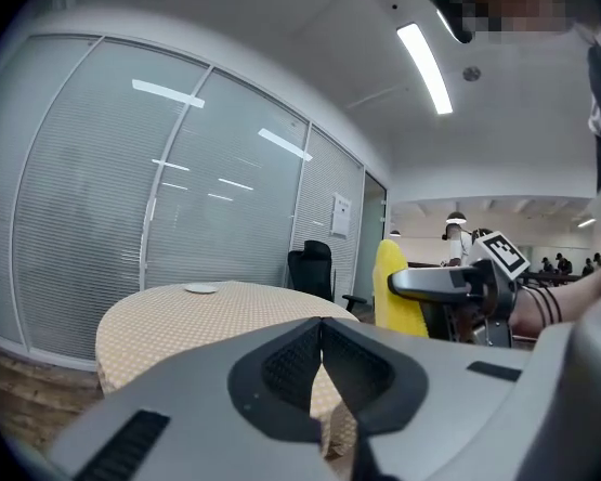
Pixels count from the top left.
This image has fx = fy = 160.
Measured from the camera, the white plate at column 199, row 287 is 2.6 ft away.
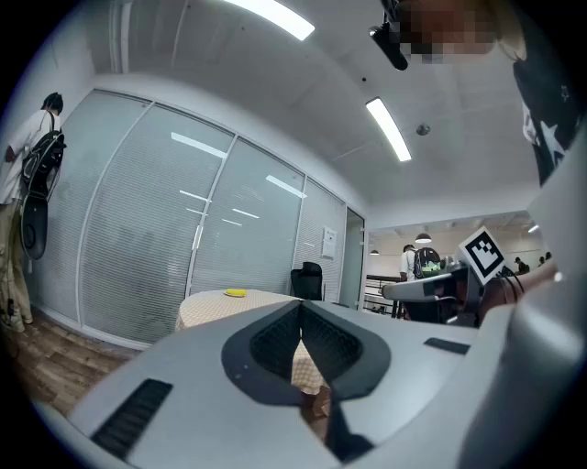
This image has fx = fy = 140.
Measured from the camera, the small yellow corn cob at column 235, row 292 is 3.2 ft away.
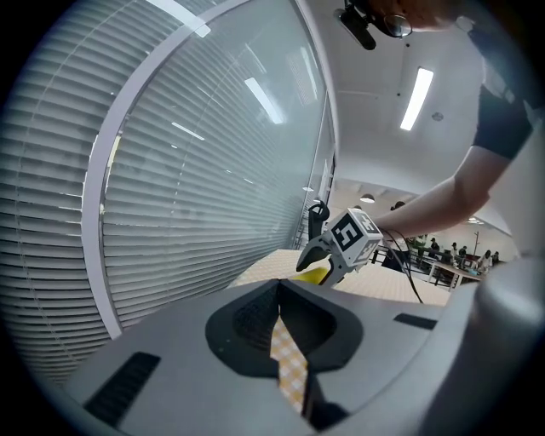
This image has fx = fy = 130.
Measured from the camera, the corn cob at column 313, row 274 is 1.0 ft away.
